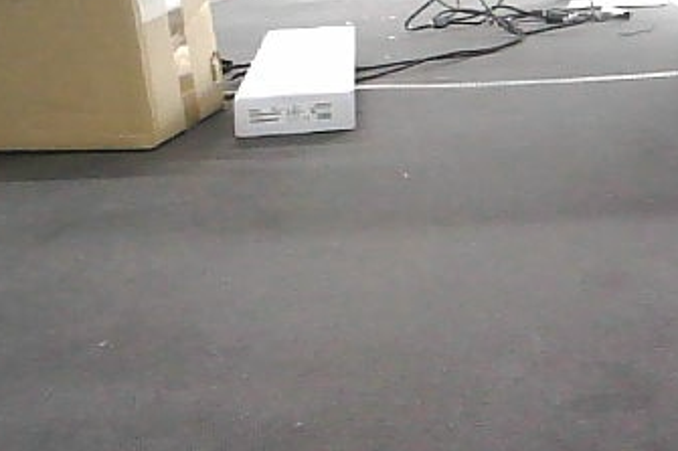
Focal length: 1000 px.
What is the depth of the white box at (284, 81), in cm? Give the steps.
Real size: about 14.4 cm
Endpoints: (243, 81), (353, 81)
Size in the image = 353 - 243 = 110 px
Depth = focal length * real size / size in the image = 1000 * 14.4 / 110 = 130.9 cm
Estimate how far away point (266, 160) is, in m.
1.079
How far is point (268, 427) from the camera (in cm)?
53.4
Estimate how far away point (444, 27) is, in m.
2.007
